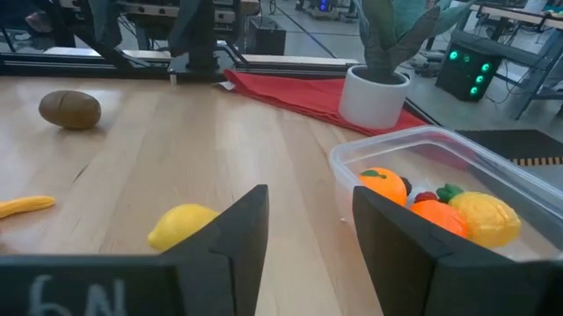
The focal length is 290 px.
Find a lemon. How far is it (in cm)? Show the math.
Position in the image: (183, 226)
Endpoints: (149, 243), (204, 206)
Size in the image = √((204 − 149)² + (243 − 206)²) = 66 px
Real size ≈ 5.0 cm
Distance = focal length × real size ÷ size in the image = 290 × 5.0 ÷ 66 = 22.0 cm
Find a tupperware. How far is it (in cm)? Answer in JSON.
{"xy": [440, 190], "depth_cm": 30.6}
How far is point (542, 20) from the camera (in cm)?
237.1
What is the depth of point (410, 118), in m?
0.477
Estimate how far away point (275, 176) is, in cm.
34.0
